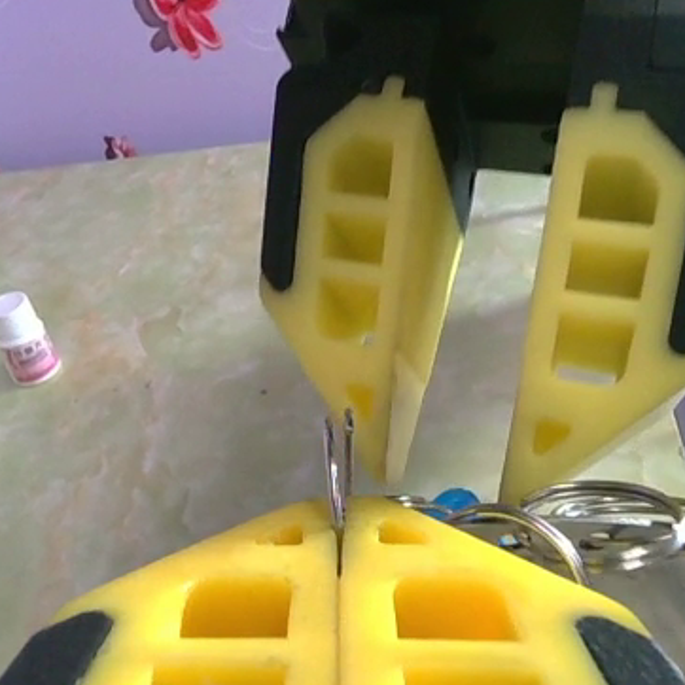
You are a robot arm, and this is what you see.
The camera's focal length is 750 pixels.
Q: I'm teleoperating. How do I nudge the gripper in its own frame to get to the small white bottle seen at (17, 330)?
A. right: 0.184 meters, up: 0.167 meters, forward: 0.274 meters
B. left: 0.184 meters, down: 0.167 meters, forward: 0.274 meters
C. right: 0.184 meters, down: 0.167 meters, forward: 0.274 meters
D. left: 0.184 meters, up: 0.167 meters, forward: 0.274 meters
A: B
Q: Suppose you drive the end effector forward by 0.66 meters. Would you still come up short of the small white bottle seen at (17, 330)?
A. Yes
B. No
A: B
